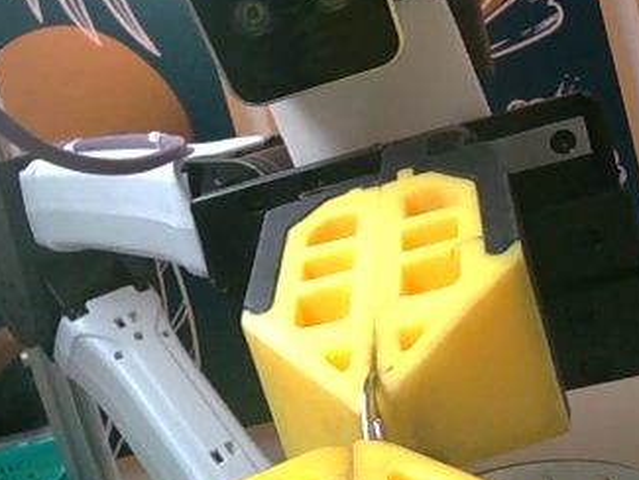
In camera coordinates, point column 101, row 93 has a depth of 728 mm.
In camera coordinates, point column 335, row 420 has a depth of 119 mm.
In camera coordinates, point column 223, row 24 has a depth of 178 mm.
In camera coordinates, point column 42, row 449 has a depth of 890 mm.
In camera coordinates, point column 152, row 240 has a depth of 389 mm.
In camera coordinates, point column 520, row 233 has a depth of 137 mm.
